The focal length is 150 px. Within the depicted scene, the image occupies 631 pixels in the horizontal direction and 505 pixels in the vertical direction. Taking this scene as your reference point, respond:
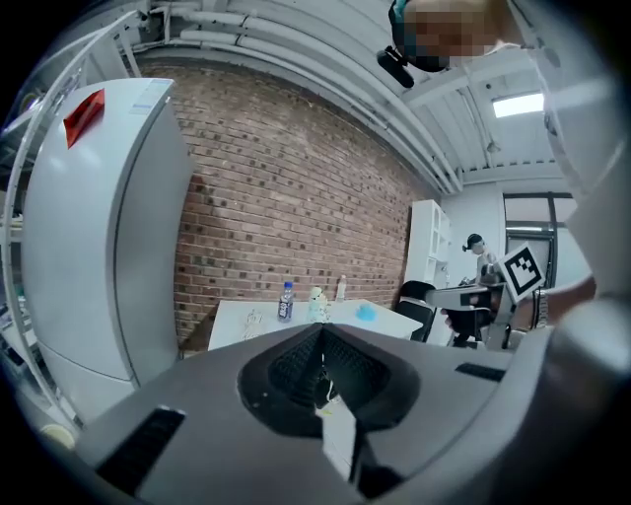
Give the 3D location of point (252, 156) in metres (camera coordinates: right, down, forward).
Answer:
(-0.415, -0.608, 0.805)

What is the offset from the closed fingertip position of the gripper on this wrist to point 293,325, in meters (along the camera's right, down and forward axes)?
(-0.131, 0.308, 0.572)

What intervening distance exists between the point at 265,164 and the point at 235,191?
0.27m

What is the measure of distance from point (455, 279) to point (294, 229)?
254.8 cm

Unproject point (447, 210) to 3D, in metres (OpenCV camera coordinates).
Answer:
(2.306, -0.750, 2.144)

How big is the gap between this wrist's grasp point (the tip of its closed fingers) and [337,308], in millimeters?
1005

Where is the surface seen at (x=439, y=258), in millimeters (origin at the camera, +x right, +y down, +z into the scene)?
(1516, 83, 1581)

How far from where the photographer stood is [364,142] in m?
1.25

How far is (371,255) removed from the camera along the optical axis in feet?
4.48

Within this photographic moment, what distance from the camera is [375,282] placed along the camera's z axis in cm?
142.8

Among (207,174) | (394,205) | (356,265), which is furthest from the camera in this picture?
(394,205)

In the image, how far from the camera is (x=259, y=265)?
89.2 centimetres

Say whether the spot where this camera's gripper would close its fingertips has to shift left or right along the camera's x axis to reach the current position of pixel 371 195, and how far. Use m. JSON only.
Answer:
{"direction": "right", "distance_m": 0.488}

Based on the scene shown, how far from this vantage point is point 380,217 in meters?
1.39

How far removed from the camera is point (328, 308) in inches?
39.91

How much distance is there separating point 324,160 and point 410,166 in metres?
1.44

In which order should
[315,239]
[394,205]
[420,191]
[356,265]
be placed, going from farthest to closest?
1. [420,191]
2. [394,205]
3. [356,265]
4. [315,239]

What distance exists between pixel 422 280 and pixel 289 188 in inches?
61.60

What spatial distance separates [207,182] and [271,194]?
1.288 ft

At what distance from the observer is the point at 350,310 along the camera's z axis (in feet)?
3.39

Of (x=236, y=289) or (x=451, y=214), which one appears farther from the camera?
(x=451, y=214)

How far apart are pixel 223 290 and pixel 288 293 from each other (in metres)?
0.43

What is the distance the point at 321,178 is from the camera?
3.456ft

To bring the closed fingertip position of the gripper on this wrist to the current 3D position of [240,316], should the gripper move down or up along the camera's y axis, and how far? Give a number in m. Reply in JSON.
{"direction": "down", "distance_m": 0.267}

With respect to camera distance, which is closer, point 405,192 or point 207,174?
point 207,174

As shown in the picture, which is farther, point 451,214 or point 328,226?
point 451,214

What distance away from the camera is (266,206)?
88.3 centimetres
